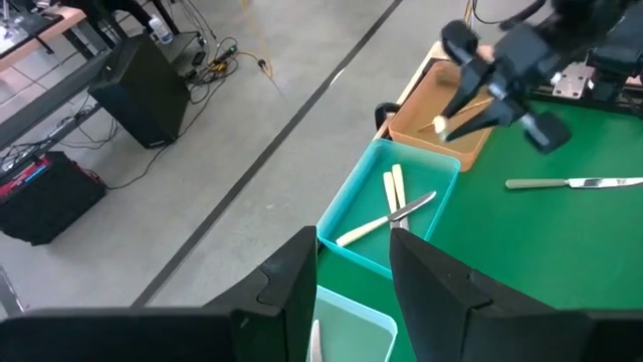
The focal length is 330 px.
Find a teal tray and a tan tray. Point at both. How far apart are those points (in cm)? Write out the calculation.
Teal tray: pixel (358, 331), depth ≈ 53.5 cm
Tan tray: pixel (434, 92), depth ≈ 80.0 cm
Offset in the image plane ≈ 51.7 cm
Depth offset = 80.0 − 53.5 = 26.5 cm
Distance = √(offset in the image plane² + depth offset²) = √(51.7² + 26.5²) = 58.1 cm
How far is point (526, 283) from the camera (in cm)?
51.3
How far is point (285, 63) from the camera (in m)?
2.623
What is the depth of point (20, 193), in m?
1.881
